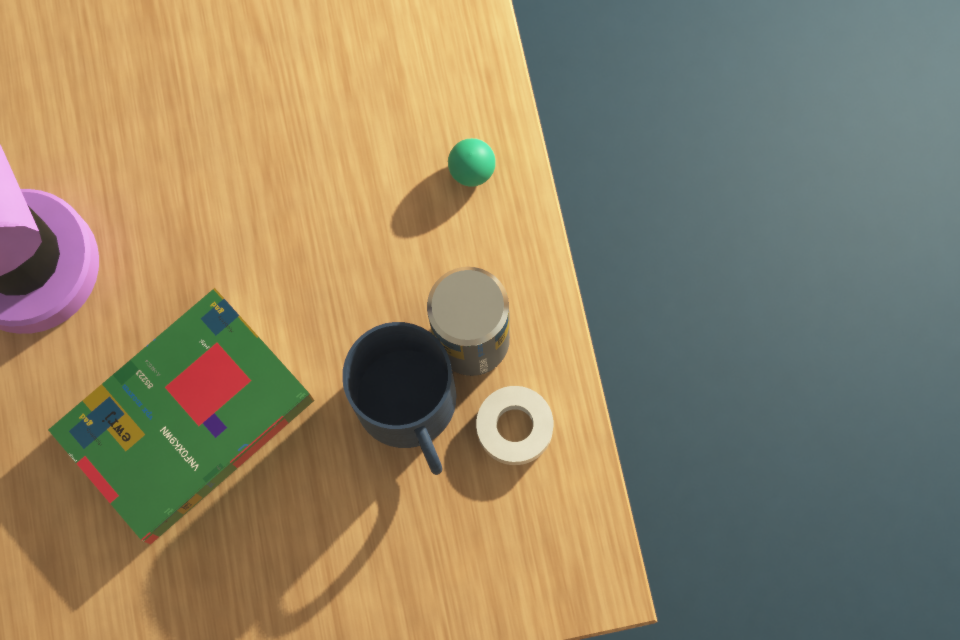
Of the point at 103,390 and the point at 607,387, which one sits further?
the point at 607,387

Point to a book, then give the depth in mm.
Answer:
[181,416], 1270 mm

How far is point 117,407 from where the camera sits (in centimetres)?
127.4

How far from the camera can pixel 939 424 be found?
205.4 cm

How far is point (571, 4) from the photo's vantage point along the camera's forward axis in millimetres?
2221

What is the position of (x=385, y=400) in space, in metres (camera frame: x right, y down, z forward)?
(-0.082, 0.070, 1.298)

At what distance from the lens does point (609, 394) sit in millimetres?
2075

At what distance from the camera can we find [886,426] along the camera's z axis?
6.742 feet

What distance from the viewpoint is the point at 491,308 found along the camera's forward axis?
119.4 cm

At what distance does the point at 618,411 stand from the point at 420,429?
891mm

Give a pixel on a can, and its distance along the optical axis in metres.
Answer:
(470,319), 1.193 metres

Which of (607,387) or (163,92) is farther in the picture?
(607,387)

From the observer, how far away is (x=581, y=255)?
2.126m

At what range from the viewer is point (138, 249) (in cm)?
134.2

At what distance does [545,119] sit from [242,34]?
2.783ft

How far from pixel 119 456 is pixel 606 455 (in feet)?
1.360

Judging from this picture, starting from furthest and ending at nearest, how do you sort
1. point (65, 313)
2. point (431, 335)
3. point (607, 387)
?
point (607, 387), point (65, 313), point (431, 335)

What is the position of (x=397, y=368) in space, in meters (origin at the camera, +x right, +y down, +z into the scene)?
(-0.072, 0.042, 1.305)

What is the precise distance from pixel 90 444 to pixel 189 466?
3.44 inches
